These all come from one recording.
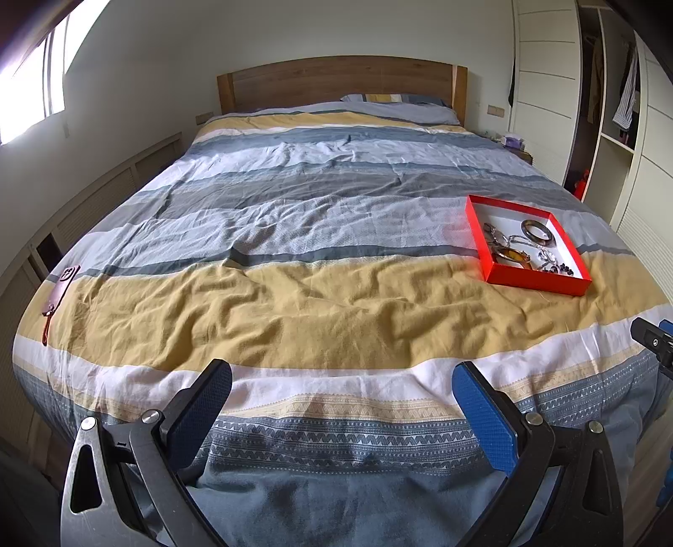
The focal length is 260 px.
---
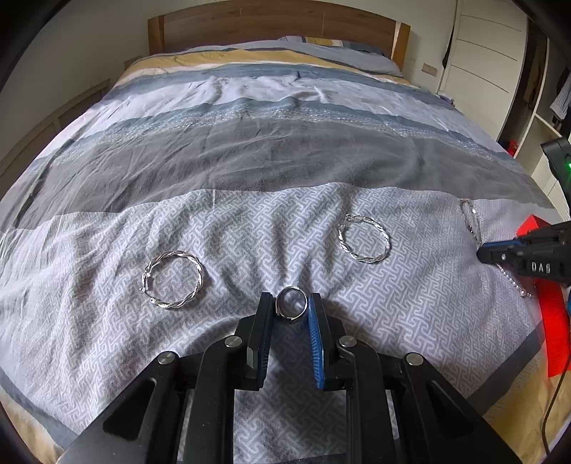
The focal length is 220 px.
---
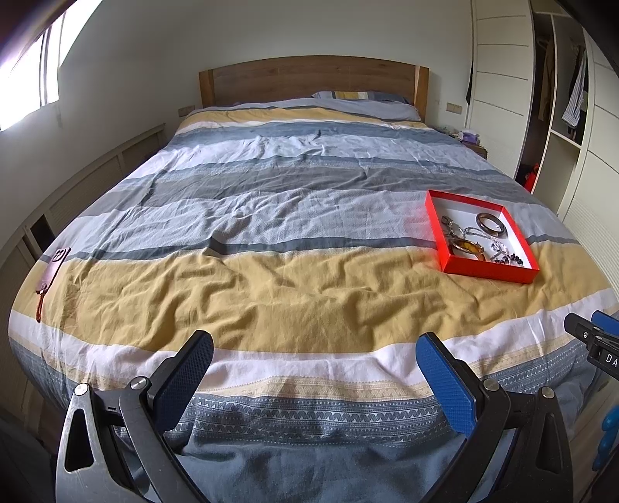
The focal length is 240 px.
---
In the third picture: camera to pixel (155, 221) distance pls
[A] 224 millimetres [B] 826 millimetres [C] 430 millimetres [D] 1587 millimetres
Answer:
C
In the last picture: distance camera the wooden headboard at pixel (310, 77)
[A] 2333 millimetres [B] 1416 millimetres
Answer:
B
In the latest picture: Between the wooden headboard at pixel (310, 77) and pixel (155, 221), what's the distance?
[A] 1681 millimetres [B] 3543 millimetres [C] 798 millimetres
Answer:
A
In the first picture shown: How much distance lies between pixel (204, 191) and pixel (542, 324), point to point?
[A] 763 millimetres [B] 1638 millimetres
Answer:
A
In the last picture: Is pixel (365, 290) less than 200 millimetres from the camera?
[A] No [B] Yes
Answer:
A
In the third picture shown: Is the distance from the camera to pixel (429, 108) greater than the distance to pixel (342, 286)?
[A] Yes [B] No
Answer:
A
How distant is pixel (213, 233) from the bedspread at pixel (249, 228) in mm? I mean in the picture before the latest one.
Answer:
24 millimetres
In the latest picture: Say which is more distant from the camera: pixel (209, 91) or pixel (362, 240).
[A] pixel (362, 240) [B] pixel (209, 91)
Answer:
B
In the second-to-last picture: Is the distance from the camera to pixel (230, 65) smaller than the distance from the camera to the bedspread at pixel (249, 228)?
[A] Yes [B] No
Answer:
B
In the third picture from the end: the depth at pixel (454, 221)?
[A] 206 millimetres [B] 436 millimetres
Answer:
B
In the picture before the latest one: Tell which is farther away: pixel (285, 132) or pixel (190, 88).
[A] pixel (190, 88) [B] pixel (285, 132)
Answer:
A
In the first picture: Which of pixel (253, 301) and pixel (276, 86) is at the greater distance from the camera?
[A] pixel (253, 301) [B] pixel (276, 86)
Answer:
B
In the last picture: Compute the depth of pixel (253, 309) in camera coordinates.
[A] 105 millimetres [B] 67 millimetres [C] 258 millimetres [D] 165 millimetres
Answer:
C
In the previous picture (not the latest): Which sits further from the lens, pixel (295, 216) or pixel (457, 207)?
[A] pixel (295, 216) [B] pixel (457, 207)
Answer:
B
